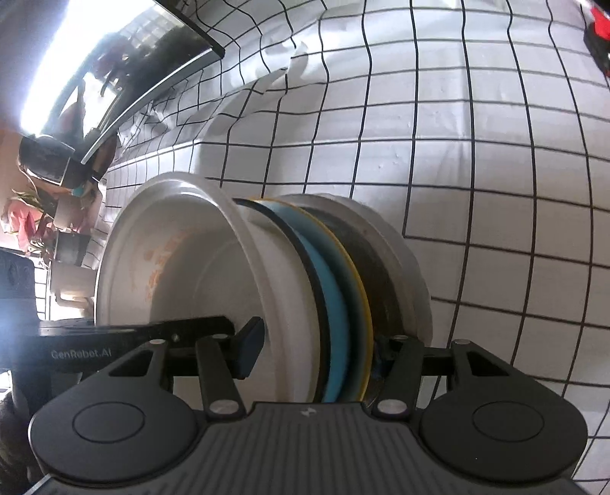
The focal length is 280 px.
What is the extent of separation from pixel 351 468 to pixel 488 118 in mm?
234

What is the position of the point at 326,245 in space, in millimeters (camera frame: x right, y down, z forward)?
(7, -5, 108)

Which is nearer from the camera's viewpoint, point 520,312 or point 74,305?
point 520,312

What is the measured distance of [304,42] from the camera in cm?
24.1

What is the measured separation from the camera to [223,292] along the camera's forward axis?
0.510 ft

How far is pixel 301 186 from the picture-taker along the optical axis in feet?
0.842

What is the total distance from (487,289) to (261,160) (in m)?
0.240

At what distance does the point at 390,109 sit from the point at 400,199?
0.280 ft

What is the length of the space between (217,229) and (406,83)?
0.675 feet

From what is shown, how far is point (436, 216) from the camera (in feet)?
0.612

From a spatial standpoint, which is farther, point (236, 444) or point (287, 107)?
point (287, 107)

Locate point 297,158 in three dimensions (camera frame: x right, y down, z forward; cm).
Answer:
(-1.1, -9.6, 26.3)

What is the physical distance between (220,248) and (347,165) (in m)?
0.136

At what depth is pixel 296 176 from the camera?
0.262 metres

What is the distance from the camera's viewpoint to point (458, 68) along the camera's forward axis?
0.596 feet

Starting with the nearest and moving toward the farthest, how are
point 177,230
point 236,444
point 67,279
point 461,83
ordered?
point 236,444 < point 177,230 < point 461,83 < point 67,279

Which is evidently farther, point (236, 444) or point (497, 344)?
point (497, 344)

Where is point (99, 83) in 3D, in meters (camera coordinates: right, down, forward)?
(-0.310, -0.259, 0.273)

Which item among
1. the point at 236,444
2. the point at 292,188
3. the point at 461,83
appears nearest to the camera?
the point at 236,444

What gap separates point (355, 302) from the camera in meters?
0.102

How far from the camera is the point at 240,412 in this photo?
0.177ft

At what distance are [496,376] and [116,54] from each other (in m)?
0.426

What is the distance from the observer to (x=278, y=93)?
0.907ft
